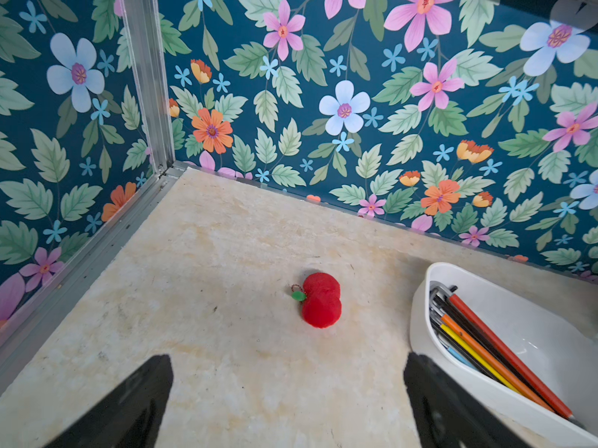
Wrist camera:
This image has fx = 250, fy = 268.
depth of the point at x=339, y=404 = 30 centimetres
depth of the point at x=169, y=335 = 31 centimetres
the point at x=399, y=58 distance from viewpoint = 40 centimetres
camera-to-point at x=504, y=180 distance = 48 centimetres
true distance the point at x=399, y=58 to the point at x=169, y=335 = 50 centimetres
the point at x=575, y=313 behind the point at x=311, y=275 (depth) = 13 centimetres
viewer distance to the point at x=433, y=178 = 50 centimetres
